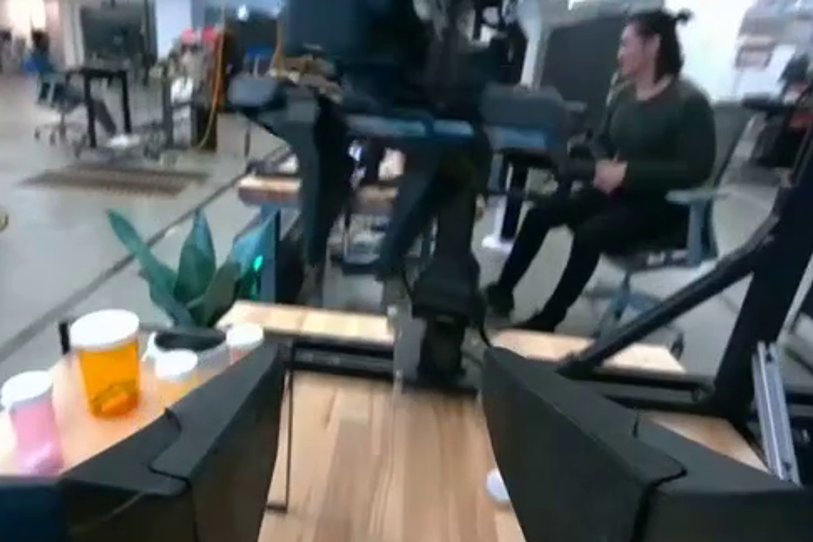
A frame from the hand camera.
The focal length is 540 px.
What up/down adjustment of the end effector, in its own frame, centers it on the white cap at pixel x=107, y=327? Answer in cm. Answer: Shift 11.0 cm down.
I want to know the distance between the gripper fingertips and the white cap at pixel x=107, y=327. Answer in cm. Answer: 33.3 cm in a straight line.
